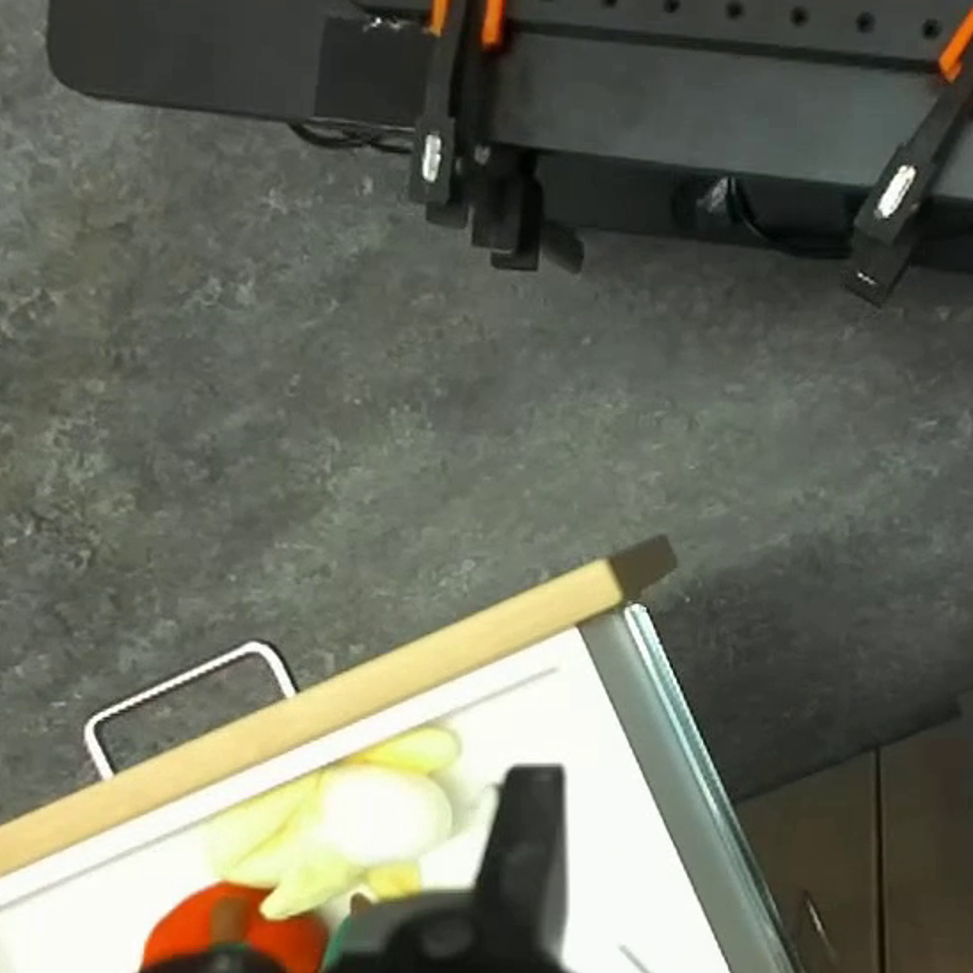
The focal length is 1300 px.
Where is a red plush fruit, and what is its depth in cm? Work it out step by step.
Pixel: (217, 917)
Edges: (159, 922), (326, 939)
Size in pixels = sqrt((326 - 159)^2 + (939 - 922)^2) = 168 px
True size: about 8.2 cm
Depth = focal length * true size / size in pixels = 1300 * 8.2 / 168 = 63.5 cm
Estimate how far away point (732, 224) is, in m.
1.172
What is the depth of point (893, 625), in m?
1.287
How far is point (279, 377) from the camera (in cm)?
137.3
